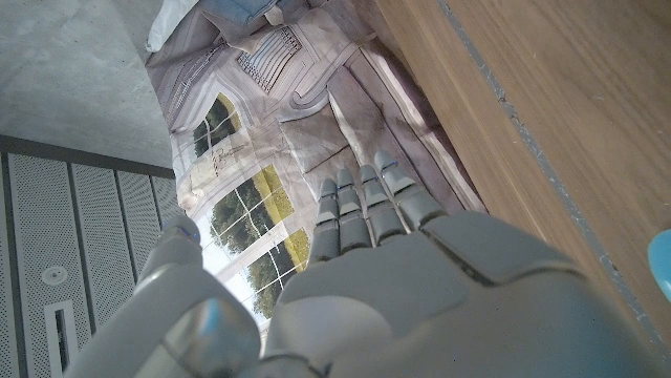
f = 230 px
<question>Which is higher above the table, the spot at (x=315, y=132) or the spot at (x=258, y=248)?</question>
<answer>spot at (x=258, y=248)</answer>
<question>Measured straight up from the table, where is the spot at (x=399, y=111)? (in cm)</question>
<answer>6.6</answer>
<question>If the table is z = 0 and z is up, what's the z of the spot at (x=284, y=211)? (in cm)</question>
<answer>43.8</answer>
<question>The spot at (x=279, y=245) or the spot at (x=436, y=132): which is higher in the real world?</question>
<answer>spot at (x=279, y=245)</answer>
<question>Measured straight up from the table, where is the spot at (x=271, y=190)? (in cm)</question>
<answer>45.6</answer>
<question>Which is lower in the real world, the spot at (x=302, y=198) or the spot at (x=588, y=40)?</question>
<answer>spot at (x=588, y=40)</answer>
